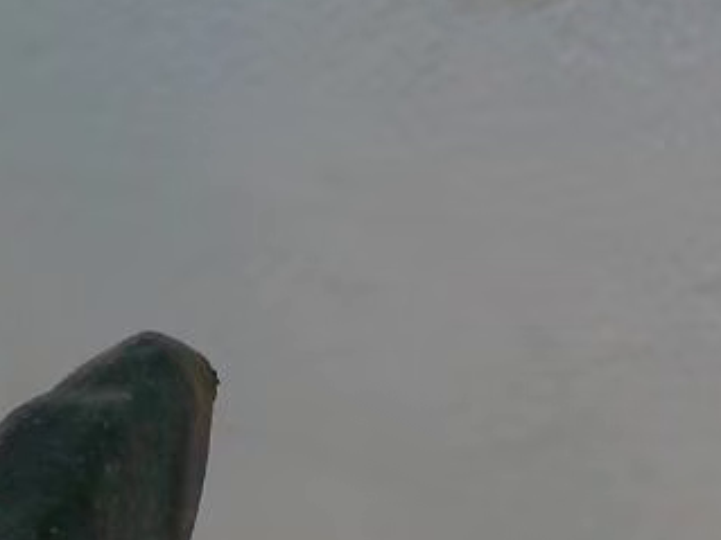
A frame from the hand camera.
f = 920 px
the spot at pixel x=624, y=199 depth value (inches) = 8.6
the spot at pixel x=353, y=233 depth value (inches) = 9.8
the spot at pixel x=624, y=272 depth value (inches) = 9.0
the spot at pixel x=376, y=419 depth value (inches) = 11.2
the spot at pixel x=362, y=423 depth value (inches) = 11.4
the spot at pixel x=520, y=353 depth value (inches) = 10.0
